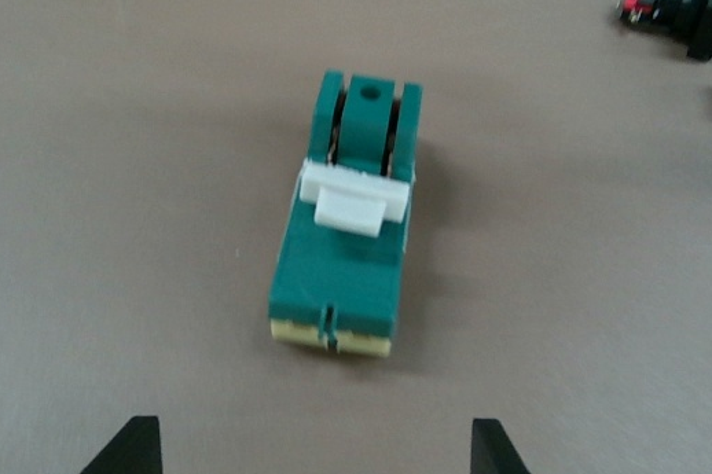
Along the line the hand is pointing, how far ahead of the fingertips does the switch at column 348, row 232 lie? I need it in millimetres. 32
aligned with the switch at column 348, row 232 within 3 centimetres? no
